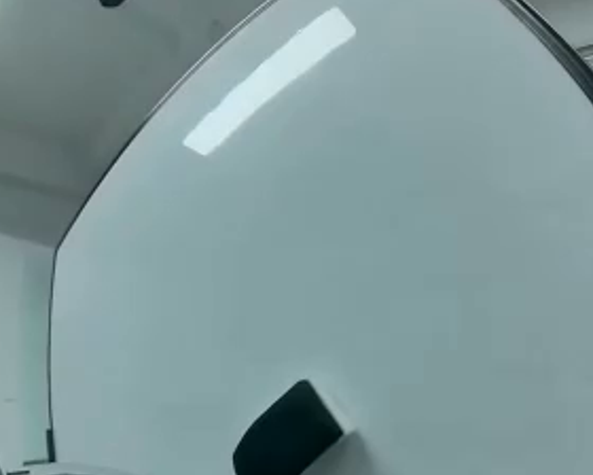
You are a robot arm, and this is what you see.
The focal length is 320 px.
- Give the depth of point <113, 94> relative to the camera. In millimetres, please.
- 2247 mm
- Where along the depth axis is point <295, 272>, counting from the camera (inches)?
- 11.2 in
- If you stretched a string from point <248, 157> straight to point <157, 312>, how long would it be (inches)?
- 9.0 in
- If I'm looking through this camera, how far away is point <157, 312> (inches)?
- 16.0 in
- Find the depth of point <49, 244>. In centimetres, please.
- 200.3 cm
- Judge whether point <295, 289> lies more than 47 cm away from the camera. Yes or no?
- no
